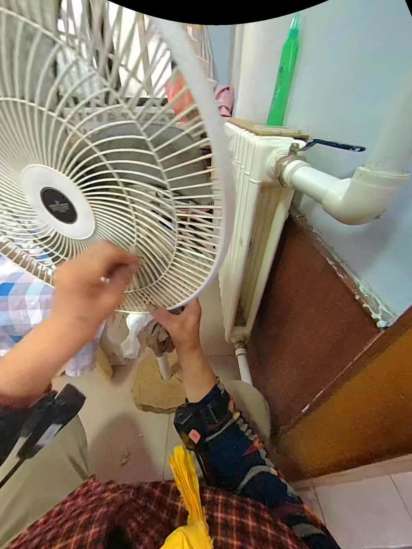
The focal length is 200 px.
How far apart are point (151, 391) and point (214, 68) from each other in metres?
2.059

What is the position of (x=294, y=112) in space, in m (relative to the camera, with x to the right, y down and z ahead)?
(0.216, -0.395, 0.485)

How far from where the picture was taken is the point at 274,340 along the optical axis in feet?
1.826

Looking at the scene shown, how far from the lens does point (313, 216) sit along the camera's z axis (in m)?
0.391

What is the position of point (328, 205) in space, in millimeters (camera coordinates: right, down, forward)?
(139, -79, 226)

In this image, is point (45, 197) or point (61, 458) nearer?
point (45, 197)

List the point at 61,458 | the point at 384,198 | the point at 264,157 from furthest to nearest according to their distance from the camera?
the point at 61,458 > the point at 264,157 > the point at 384,198

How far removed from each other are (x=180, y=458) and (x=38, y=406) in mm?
222

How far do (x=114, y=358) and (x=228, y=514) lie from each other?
2.919ft

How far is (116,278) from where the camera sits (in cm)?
22.1

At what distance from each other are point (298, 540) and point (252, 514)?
0.143 ft

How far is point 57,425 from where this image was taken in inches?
8.89

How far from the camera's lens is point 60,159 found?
21.1 cm

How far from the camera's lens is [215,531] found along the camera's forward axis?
20.4 centimetres

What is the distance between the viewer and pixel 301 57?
1.439 feet

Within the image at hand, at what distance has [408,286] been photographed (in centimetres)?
22.2

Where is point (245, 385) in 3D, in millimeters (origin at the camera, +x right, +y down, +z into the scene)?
(99, 280, 501)

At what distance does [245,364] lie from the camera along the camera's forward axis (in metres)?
0.674

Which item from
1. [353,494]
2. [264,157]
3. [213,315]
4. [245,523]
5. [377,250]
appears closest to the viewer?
[245,523]

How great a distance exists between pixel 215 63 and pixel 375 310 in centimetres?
189.8

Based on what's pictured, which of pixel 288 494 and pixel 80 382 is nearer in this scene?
pixel 288 494

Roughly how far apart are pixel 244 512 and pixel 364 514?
856mm

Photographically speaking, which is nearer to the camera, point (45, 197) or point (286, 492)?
point (45, 197)
